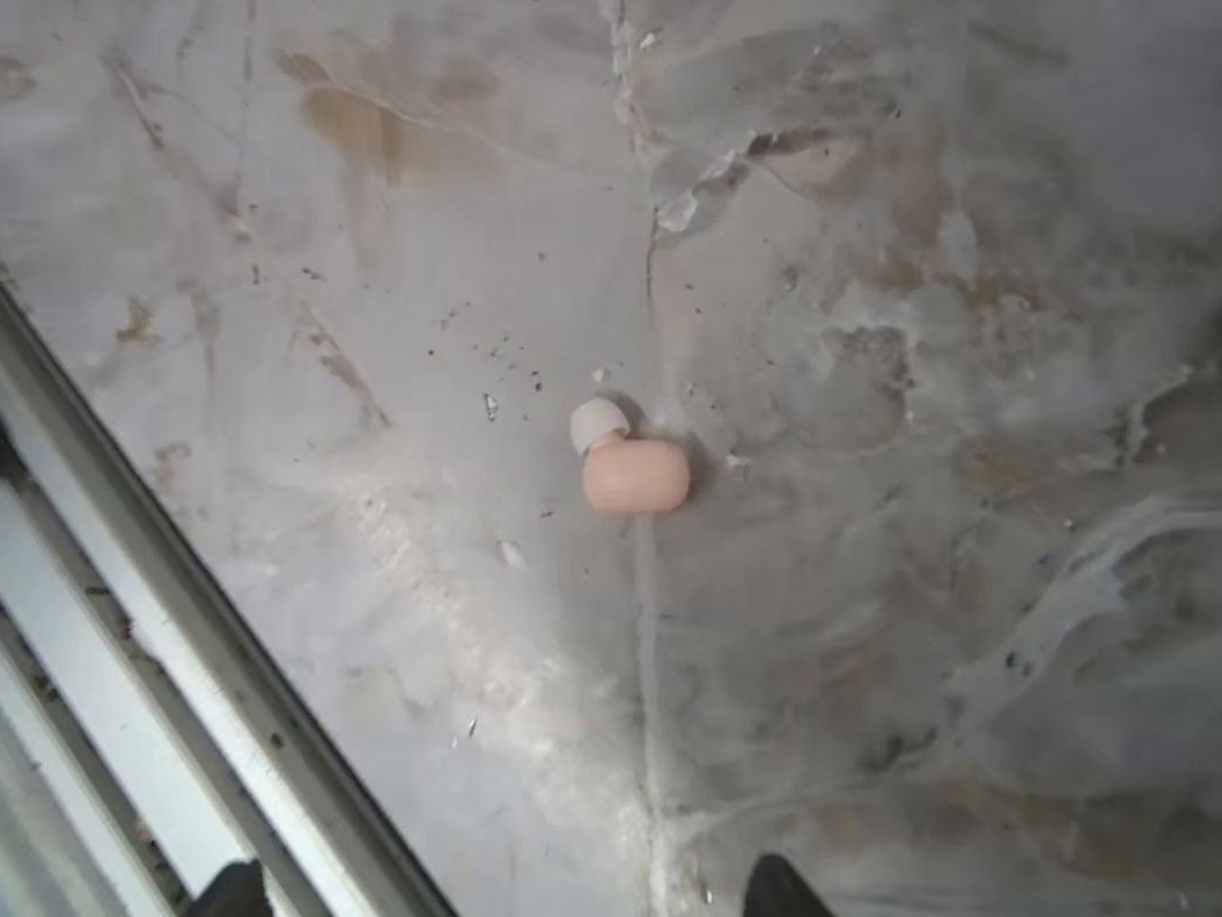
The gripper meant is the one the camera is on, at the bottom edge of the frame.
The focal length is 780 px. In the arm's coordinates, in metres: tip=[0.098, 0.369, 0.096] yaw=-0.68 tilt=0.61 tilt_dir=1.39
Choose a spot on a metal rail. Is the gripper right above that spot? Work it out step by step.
Metal rail: at (132, 551)
Spot straight below the gripper: (611, 727)
Error right in the picture ~ -0.124 m
Error up in the picture ~ 0.034 m
Picture right, in the arm's axes = (cos(yaw), sin(yaw)) = (cos(-0.68), sin(-0.68)) = (0.778, -0.629)
Picture up, in the arm's axes = (-sin(yaw), cos(yaw)) = (0.629, 0.778)
Move = error right * picture right + error up * picture up = -0.124 * (0.778, -0.629) + 0.034 * (0.629, 0.778) = (-0.075, 0.104) m
Target = tip + move = (0.098, 0.369) + (-0.075, 0.104) = (0.023, 0.473) m
Length of the move = sqrt((-0.075)**2 + 0.104**2) = 0.128 m
Lined up (within 0.02 m)? 0.128 >= 0.02, so no
